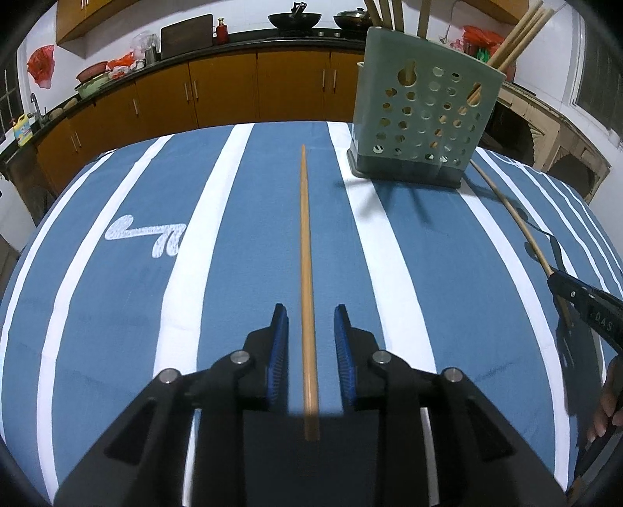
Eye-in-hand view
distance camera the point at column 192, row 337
Close to 119 millimeters.
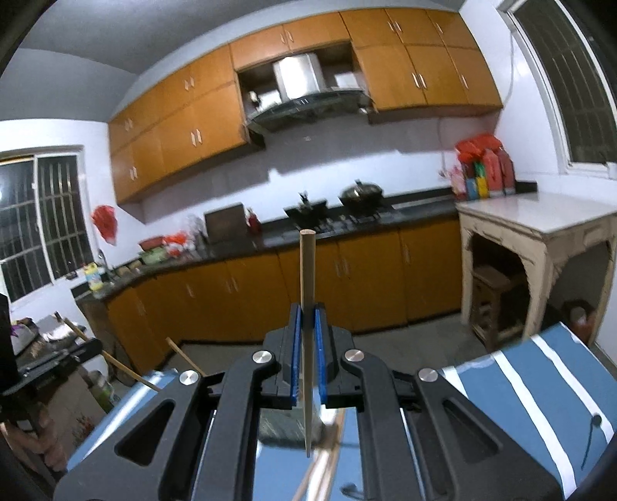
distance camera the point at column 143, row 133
Close to 1634 millimeters.
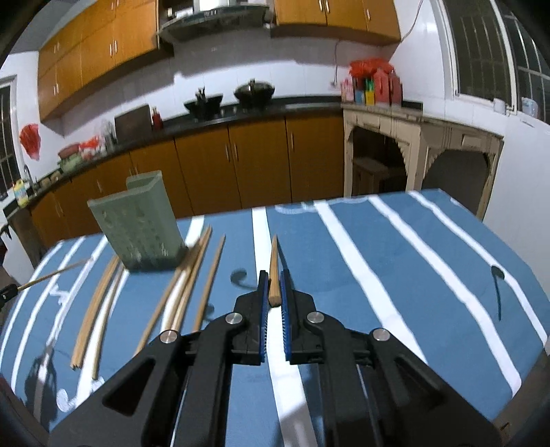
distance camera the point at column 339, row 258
Close to 309 millimeters.
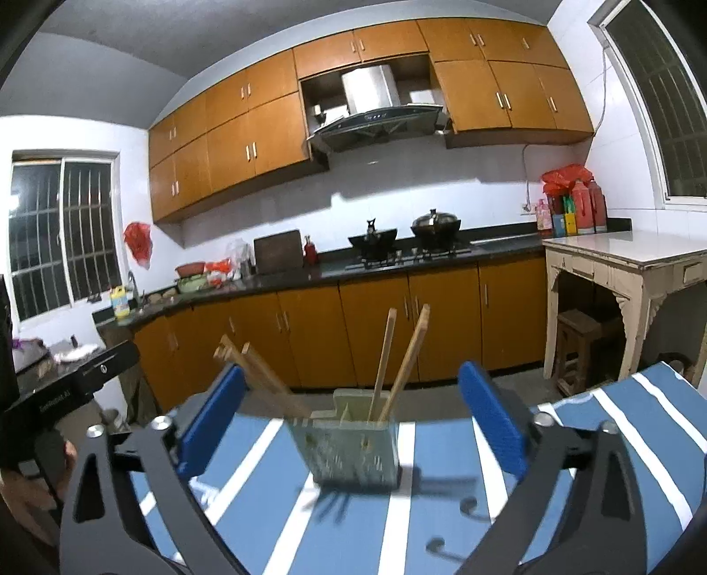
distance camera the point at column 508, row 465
Close to 68 millimeters.
